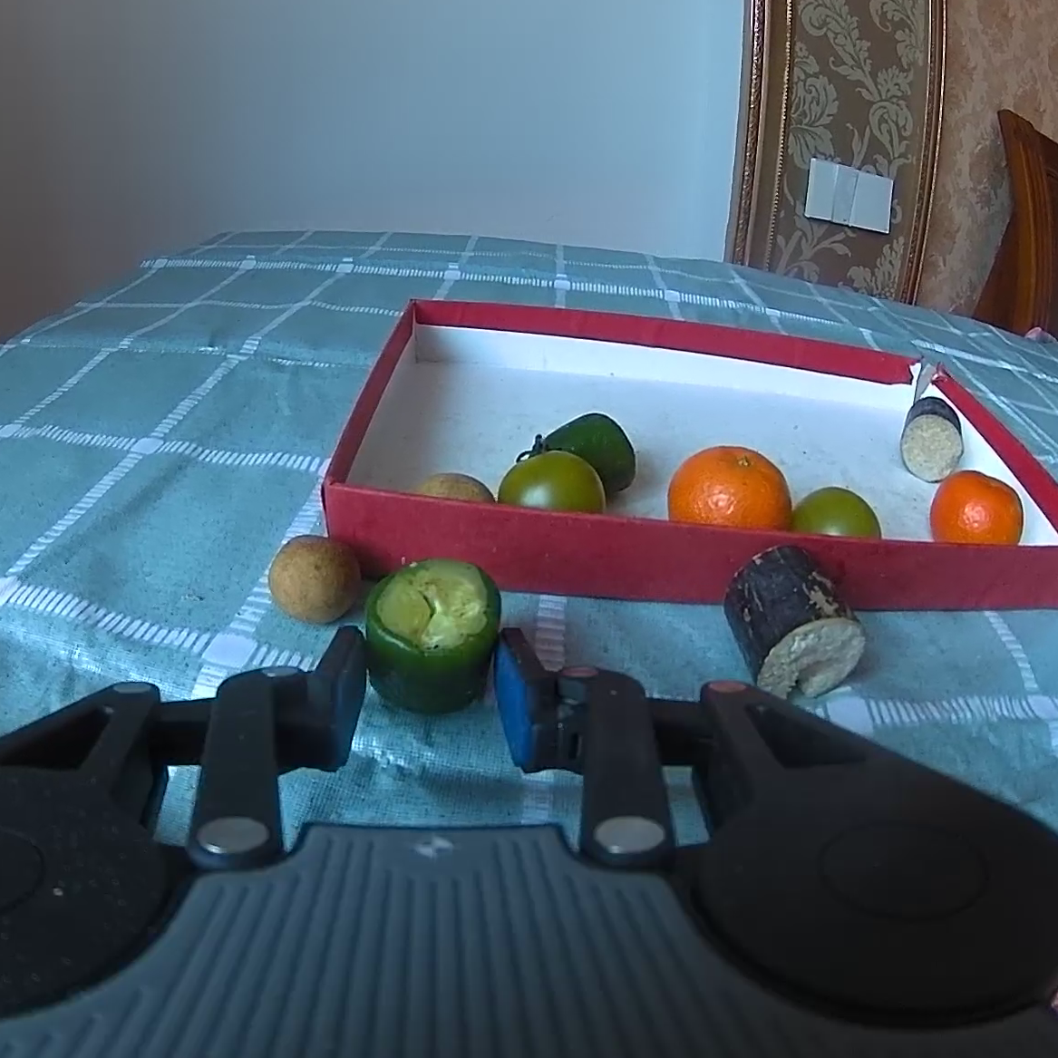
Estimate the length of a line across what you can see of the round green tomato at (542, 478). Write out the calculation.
Real span ~ 3.1 cm
Edge pixels: (505, 474), (602, 486)
Span in pixels = sqrt((602 - 505)**2 + (486 - 474)**2) = 98 px
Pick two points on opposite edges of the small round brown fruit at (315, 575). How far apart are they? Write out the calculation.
Real span ~ 2.5 cm
Edge pixels: (300, 620), (328, 538)
Span in pixels = sqrt((328 - 300)**2 + (620 - 538)**2) = 87 px
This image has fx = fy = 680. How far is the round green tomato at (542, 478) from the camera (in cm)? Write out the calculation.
Distance = focal length * real span / span in pixels = 680 * 3.1 / 98 = 21.5 cm
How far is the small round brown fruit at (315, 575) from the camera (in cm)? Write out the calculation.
Distance = focal length * real span / span in pixels = 680 * 2.5 / 87 = 19.5 cm
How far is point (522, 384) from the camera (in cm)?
34.0
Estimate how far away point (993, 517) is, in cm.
20.1
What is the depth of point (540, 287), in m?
0.525
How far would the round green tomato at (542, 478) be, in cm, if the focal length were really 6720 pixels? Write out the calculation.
Distance = focal length * real span / span in pixels = 6720 * 3.1 / 98 = 212.6 cm
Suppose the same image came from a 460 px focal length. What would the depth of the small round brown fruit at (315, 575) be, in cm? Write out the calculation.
Distance = focal length * real span / span in pixels = 460 * 2.5 / 87 = 13.2 cm
